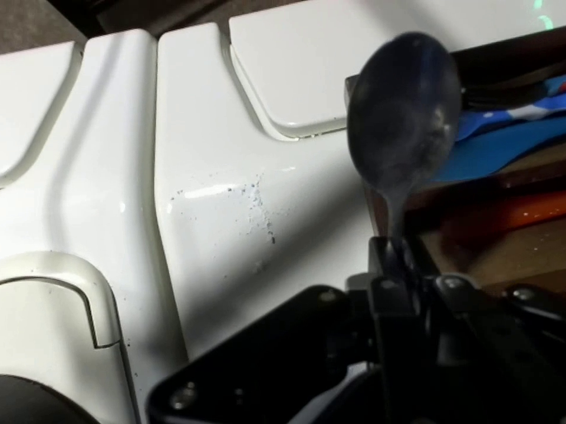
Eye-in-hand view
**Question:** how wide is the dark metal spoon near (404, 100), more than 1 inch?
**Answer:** Yep.

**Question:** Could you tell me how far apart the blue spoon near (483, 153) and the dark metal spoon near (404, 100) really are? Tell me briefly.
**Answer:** Approximately 5.6 inches.

